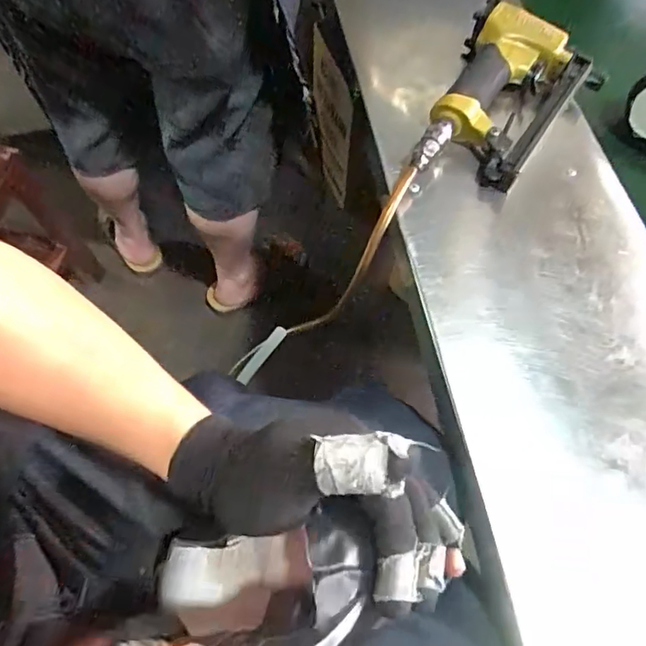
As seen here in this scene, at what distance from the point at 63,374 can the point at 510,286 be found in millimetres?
334

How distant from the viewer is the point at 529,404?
39.2cm

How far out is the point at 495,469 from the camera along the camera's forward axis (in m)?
0.384

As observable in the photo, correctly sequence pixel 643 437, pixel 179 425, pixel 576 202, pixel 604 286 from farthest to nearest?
pixel 576 202 → pixel 604 286 → pixel 643 437 → pixel 179 425

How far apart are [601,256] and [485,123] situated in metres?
0.164

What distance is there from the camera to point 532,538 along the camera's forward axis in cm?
36.4

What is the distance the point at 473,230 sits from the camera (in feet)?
1.530

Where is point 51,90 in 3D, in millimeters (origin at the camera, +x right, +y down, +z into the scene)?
(-400, -344, 794)

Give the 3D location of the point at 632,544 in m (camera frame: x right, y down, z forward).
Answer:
(0.213, 0.152, 0.356)

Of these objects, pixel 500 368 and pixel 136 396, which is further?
pixel 500 368

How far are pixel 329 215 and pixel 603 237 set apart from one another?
23.80 inches

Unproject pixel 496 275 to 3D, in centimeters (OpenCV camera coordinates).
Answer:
(14.6, -4.0, 43.7)

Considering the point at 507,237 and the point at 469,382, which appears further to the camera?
the point at 507,237

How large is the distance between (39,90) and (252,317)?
23.59 inches

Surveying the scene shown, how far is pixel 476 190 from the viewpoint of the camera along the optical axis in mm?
491

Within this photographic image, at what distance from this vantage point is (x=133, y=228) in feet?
3.626

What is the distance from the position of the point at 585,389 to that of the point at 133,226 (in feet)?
3.116

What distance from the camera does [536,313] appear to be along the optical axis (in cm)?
42.2

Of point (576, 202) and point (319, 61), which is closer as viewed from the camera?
point (576, 202)

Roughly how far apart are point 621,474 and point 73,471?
0.398m

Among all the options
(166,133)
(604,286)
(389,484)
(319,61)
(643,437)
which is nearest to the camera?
(389,484)

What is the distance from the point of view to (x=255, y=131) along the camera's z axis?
0.793 meters

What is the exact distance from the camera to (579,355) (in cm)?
40.3
